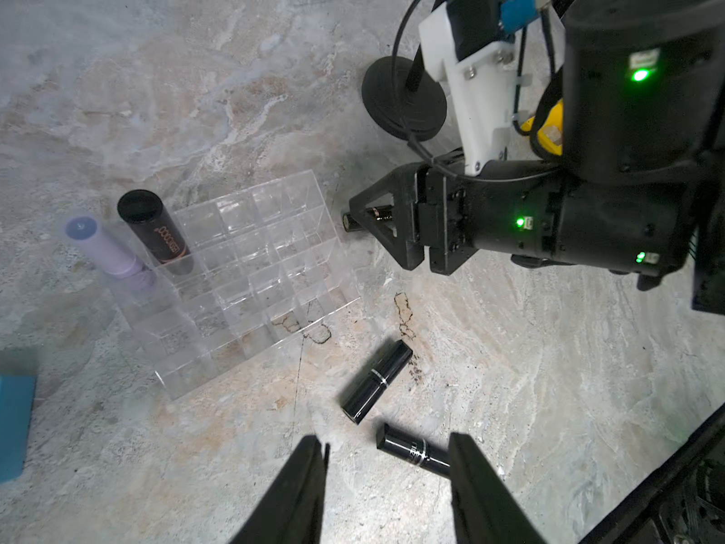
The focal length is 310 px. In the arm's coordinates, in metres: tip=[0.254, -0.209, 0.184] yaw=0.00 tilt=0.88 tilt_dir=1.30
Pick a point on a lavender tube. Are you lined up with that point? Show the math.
Lavender tube: pixel (99, 245)
Spot straight below the gripper: (320, 421)
Error right in the picture ≈ -0.129 m
Error up in the picture ≈ 0.083 m
Picture right, in the arm's axes = (cos(yaw), sin(yaw)) = (cos(0.00), sin(0.00)) = (1.000, 0.000)
Picture up, in the arm's axes = (-sin(yaw), cos(yaw)) = (0.000, 1.000)
Move = error right · picture right + error up · picture up = -0.129 · (1.000, 0.000) + 0.083 · (0.000, 1.000) = (-0.129, 0.083) m
Target = tip + move = (0.254, -0.209) + (-0.129, 0.083) = (0.125, -0.126) m
Distance to move = √((-0.129)² + 0.083²) = 0.153 m
Lined up (within 0.02 m)? 0.153 ≥ 0.02, so no
